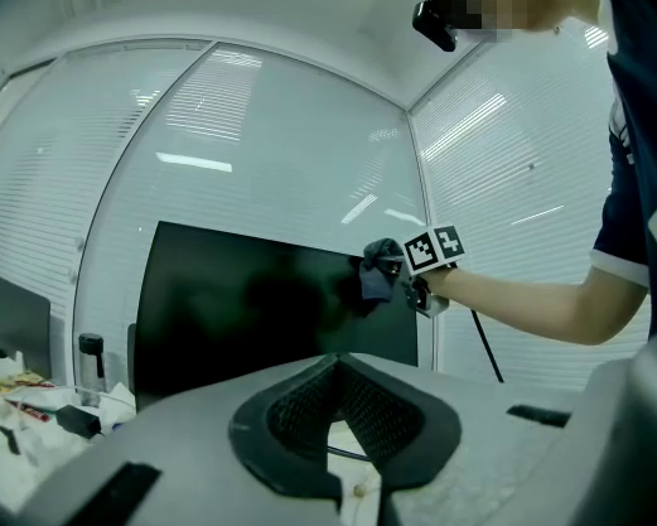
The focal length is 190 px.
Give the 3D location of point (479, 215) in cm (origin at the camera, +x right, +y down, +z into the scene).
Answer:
(60.4, -19.2, 62.7)

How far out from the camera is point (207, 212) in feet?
1.64

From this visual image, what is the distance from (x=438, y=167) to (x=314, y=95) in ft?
2.39

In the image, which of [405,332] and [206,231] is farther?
[405,332]

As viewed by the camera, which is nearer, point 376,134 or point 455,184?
point 455,184

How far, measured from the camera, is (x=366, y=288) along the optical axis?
43.2cm

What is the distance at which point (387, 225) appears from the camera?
756 millimetres

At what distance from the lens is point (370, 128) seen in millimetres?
862

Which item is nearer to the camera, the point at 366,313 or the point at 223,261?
the point at 223,261

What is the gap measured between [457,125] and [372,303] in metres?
1.00

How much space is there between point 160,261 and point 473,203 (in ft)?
3.29

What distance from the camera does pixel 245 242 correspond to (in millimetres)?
349

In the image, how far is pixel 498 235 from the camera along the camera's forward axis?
1.806 ft

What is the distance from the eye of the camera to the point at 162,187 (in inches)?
17.81

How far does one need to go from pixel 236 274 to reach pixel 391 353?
0.39 metres

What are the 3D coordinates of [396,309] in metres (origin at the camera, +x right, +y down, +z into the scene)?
(0.173, 0.119, 0.460)

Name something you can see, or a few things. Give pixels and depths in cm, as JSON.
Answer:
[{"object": "cloth", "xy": [376, 275], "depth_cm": 43.4}, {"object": "monitor", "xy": [257, 308], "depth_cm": 33.1}]

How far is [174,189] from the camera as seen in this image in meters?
0.47
